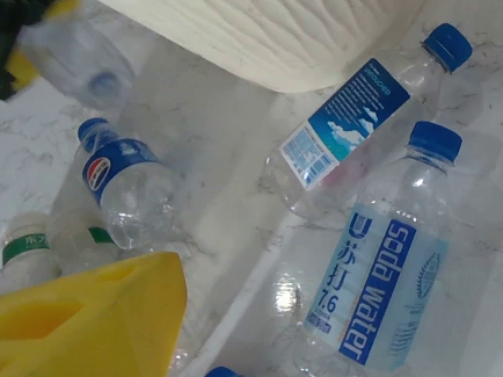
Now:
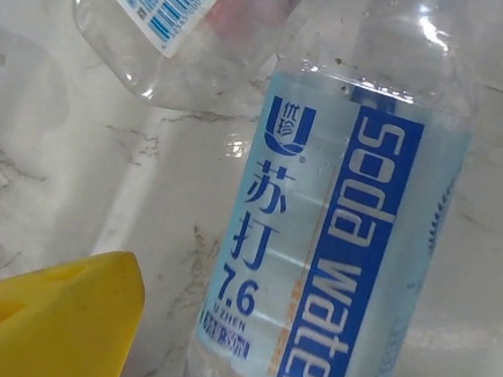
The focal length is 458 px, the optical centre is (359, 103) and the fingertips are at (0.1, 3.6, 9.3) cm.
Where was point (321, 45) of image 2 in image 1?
[377, 192]
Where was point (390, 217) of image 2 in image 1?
[399, 269]
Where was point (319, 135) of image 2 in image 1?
[372, 230]
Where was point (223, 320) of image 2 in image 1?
[319, 315]
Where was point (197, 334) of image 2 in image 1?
[305, 323]
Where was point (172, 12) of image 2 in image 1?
[313, 171]
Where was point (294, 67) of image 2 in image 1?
[364, 201]
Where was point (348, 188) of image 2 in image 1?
[382, 254]
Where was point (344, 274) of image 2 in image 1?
[377, 293]
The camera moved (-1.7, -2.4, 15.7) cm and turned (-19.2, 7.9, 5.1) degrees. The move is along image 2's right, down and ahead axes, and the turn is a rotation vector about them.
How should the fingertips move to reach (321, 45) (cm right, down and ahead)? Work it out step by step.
In image 1: (377, 192)
Lens distortion: small
Without the rotation = (377, 192) rotated by (19.2, -7.9, -5.1) degrees = (314, 38)
Parallax in x = 314 - 321 = -7 px, too small to triangulate
Estimated depth ≈ 11.7 cm
Right of the camera = (x - centre x) · depth / focal length = (321 - 359) · 11.7 / 458 = -1.0 cm
Down from the camera = (y - centre y) · depth / focal length = (45 - 103) · 11.7 / 458 = -1.5 cm
Offset = (right, down, depth) - fingertips = (-1.0, -1.5, 11.7) - (0.1, 3.6, 9.3) = (-1.1, -5.1, 2.4) cm
If I closed now, would that point be between the fingertips? no
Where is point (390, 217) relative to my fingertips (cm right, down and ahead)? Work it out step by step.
In image 1: (399, 269)
Lens distortion: small
Without the rotation = (399, 269) rotated by (19.2, -7.9, -5.1) degrees = (342, 107)
Parallax in y = 107 - 217 = -110 px
Pixels from centre = 107 - 103 = 4 px
Depth = (focal length · move down - pixels from centre · move ahead) / parallax = (458 · (-2.4) - 4 · 15.7) / (-110) = (-1099.2 - 62.8) / (-110) = -1162 / (-110) = 10.6 cm
Right of the camera = (x - centre x) · depth / focal length = (390 - 359) · 10.6 / 458 = 0.7 cm
Down from the camera = (y - centre y) · depth / focal length = (217 - 103) · 10.6 / 458 = 2.6 cm
Offset = (right, down, depth) - fingertips = (0.7, 2.6, 10.6) - (0.1, 3.6, 9.3) = (0.6, -1.0, 1.3) cm
If I closed now, would that point be between the fingertips? maybe
